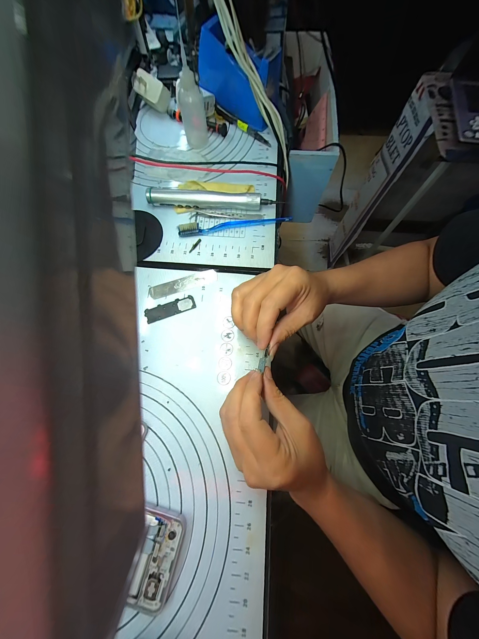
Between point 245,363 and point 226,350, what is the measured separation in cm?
3.0

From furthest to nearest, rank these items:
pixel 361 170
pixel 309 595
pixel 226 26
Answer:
pixel 361 170 > pixel 309 595 > pixel 226 26

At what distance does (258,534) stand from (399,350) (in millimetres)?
270

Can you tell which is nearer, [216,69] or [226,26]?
[226,26]

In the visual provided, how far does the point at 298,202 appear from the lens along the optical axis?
1.612 feet

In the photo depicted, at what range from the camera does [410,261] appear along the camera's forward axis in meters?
0.31

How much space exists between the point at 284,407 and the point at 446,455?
0.15 meters

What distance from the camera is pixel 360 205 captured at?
2.705 feet

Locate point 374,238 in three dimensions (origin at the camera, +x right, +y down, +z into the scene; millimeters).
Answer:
(693, -416, 1083)

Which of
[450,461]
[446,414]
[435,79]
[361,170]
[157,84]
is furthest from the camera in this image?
[361,170]

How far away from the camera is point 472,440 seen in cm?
17.2

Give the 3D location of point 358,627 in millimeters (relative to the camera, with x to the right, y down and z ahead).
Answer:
(230, 591, 407)

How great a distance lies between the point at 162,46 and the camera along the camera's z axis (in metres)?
0.42

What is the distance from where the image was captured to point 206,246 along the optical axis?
1.040 ft

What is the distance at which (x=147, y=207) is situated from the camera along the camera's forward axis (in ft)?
1.08

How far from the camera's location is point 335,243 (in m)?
1.01

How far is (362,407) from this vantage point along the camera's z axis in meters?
0.32

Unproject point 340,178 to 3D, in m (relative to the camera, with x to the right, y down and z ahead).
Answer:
(0.555, -0.775, 1.167)

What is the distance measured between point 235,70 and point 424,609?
714mm

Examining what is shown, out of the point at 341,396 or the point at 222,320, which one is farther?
the point at 341,396

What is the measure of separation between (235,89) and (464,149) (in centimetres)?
50.7

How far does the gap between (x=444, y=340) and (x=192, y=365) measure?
0.28 m

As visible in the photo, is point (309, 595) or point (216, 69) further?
point (309, 595)
